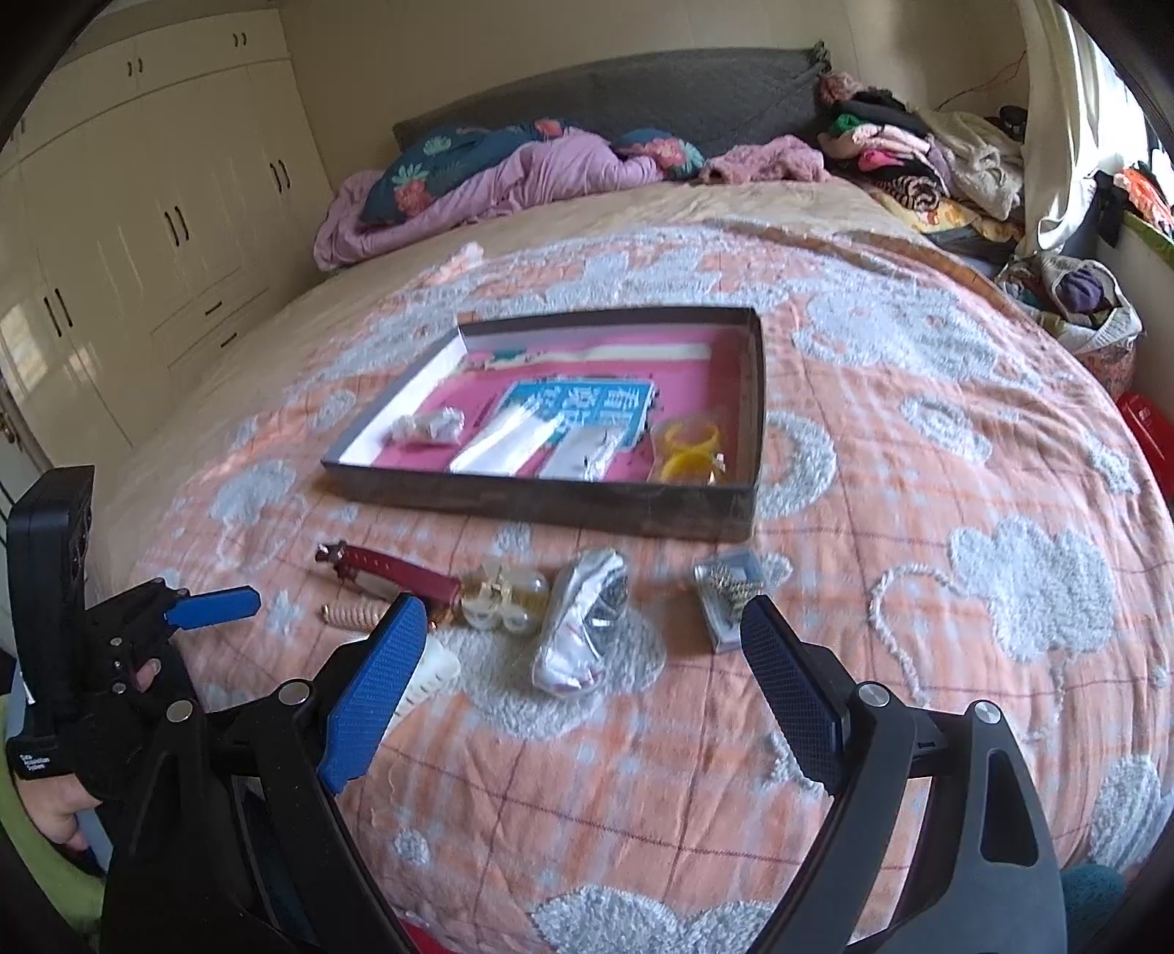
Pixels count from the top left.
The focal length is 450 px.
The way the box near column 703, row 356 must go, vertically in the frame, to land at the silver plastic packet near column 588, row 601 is down.
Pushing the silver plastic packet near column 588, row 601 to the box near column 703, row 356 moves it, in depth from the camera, farther
